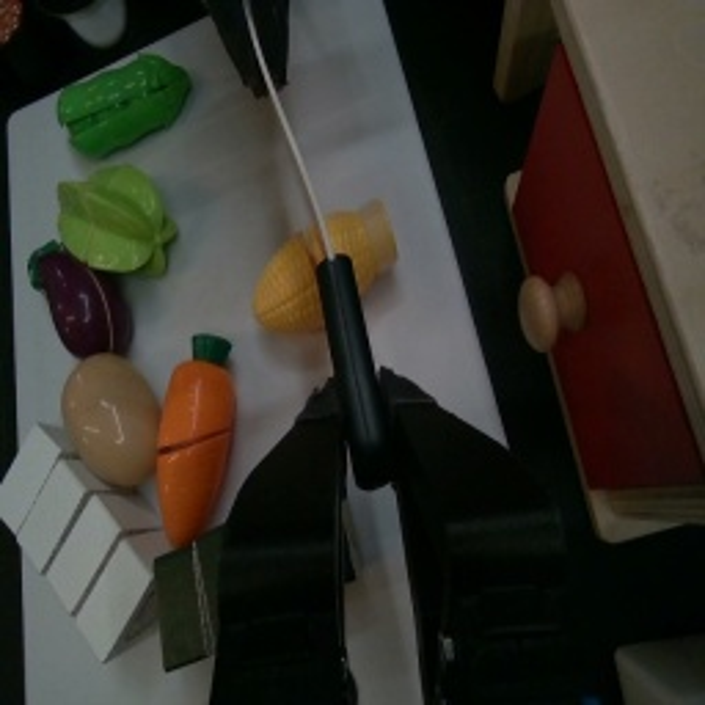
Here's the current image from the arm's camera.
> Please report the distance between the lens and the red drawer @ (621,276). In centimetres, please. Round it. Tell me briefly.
The camera sees the red drawer @ (621,276) at a depth of 14 cm.
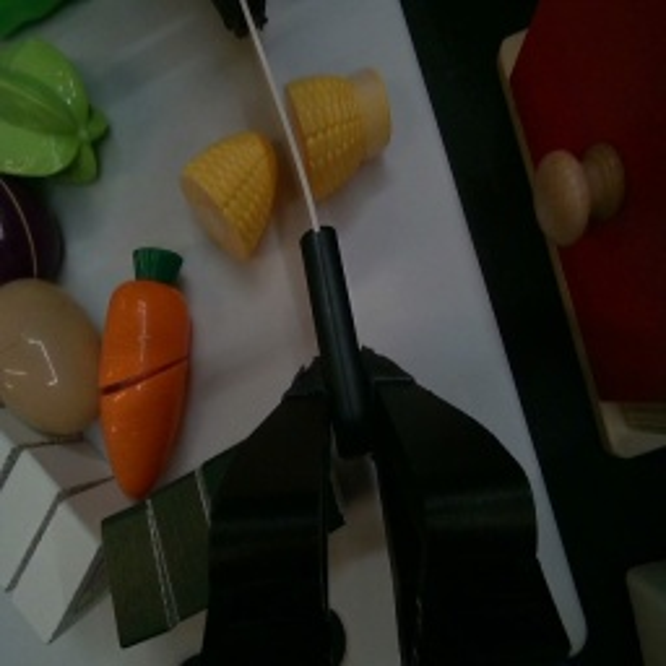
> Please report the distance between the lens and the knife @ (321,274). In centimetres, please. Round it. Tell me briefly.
The camera sees the knife @ (321,274) at a depth of 12 cm.
